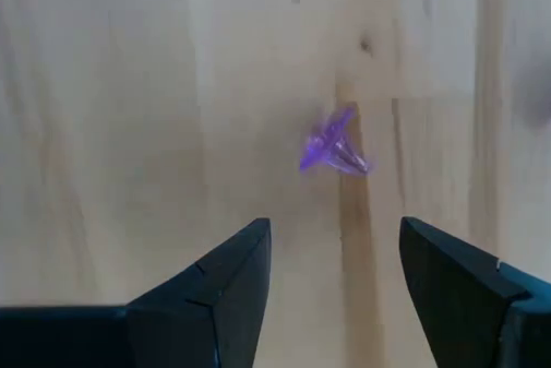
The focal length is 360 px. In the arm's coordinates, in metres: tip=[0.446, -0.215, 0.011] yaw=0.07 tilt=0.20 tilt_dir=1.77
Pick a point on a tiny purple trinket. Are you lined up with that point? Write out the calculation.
Tiny purple trinket: at (327, 147)
Spot straight below the gripper: (338, 219)
Gap right in the picture ~ -0.003 m
Gap up in the picture ~ 0.024 m
Picture right, in the arm's axes = (cos(yaw), sin(yaw)) = (cos(0.07), sin(0.07)) = (0.998, 0.070)
Picture up, in the arm's axes = (-sin(yaw), cos(yaw)) = (-0.070, 0.998)
Move = gap right * picture right + gap up * picture up = -0.003 * (0.998, 0.070) + 0.024 * (-0.070, 0.998) = (-0.005, 0.024) m
Target = tip + move = (0.446, -0.215) + (-0.005, 0.024) = (0.441, -0.191) m
Length of the move = sqrt((-0.005)**2 + 0.024**2) = 0.025 m
Lined up (within 0.02 m)? 0.025 >= 0.02, so no
